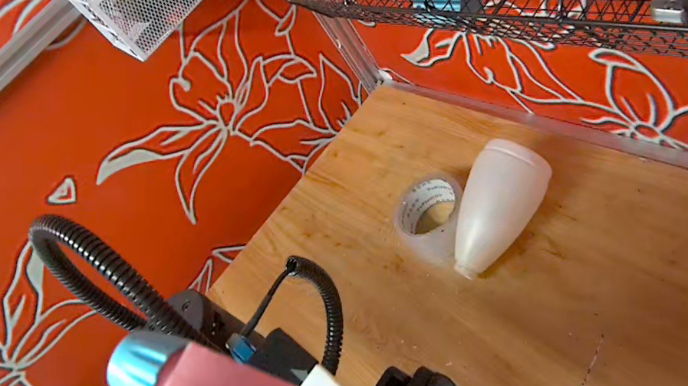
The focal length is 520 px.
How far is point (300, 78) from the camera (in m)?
0.914
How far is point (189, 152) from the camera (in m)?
0.828
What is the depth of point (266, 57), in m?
0.868
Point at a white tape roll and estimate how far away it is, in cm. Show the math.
Position in the image: (436, 190)
Endpoints: (421, 257), (431, 177)
Size in the image = √((431 − 421)² + (257 − 177)²) = 81 px
Actual size ≈ 10.1 cm
Depth = focal length × actual size ÷ size in the image = 520 × 10.1 ÷ 81 = 64.8 cm
